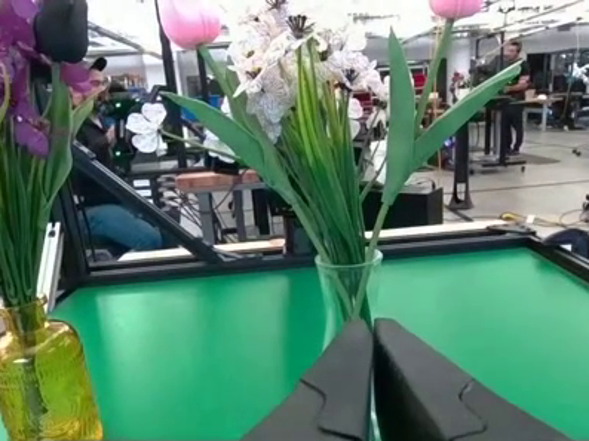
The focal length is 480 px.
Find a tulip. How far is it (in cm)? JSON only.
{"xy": [190, 21], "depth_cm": 25.5}
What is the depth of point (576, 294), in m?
0.57
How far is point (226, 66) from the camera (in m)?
0.28
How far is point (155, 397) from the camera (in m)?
0.44
